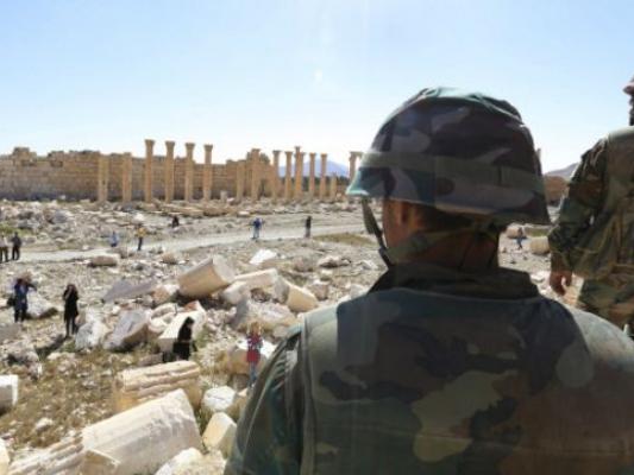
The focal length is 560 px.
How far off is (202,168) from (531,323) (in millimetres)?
45157

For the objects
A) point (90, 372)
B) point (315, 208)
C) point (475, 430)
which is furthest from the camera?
point (315, 208)

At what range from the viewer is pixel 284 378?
1209mm

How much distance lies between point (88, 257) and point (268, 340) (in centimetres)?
960

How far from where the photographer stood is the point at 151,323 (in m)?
7.71

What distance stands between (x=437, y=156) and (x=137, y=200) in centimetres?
3897

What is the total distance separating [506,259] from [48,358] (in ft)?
42.1

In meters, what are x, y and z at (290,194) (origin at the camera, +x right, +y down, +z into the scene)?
(-2.29, -3.77, 48.70)

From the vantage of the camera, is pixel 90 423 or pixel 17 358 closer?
pixel 90 423

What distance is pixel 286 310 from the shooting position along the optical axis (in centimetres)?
833

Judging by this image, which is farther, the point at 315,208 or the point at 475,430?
the point at 315,208

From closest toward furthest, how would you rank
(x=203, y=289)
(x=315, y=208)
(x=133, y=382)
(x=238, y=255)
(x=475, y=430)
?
(x=475, y=430), (x=133, y=382), (x=203, y=289), (x=238, y=255), (x=315, y=208)

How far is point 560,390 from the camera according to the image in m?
1.13

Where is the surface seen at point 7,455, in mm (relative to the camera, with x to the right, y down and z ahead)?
(-2496, 1761, 4460)

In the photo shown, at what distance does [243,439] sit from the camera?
1260 millimetres

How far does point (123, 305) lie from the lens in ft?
30.9

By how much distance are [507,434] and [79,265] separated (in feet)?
46.5

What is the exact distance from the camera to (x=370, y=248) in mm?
17435

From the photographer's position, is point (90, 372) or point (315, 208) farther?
point (315, 208)

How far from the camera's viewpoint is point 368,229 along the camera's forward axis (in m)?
1.62

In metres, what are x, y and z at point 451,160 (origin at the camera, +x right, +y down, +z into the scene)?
(0.31, -0.18, 1.32)

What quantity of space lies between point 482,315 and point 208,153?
1536 inches

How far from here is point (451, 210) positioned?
1281 mm
